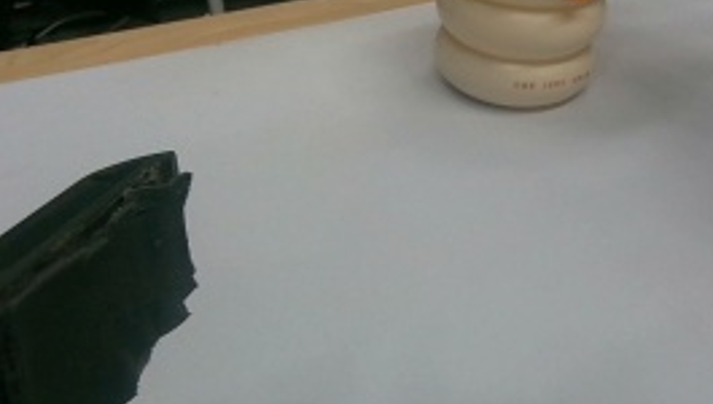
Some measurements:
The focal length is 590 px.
[INFO] pixel (563, 356) camera distance: 22.0 centimeters
[INFO] camera depth of pixel (340, 402): 21.4 centimeters
[INFO] pixel (461, 232) camera distance: 27.1 centimeters
[INFO] pixel (647, 176) camera range: 29.5 centimeters
[INFO] camera range to pixel (442, 324): 23.5 centimeters
[INFO] farther object (pixel (453, 370) | pixel (649, 211)): Pixel (649, 211)
